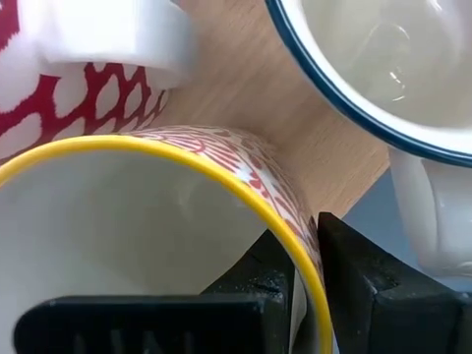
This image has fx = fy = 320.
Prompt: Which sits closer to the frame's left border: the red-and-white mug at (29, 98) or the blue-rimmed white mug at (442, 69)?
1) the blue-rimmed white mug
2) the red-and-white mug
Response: 2

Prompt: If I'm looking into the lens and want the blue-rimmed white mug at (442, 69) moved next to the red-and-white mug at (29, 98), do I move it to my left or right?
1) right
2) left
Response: 1

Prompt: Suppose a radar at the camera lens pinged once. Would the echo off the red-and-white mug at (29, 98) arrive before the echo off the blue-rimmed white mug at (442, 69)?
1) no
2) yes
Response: 2

